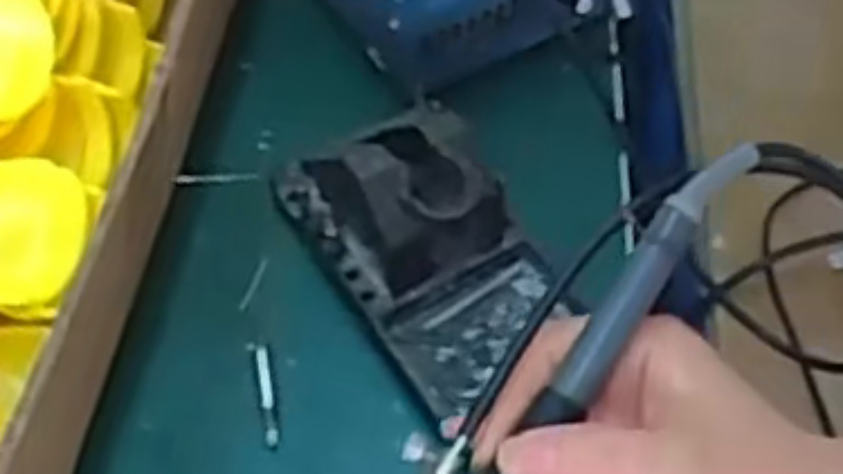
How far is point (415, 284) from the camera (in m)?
0.47
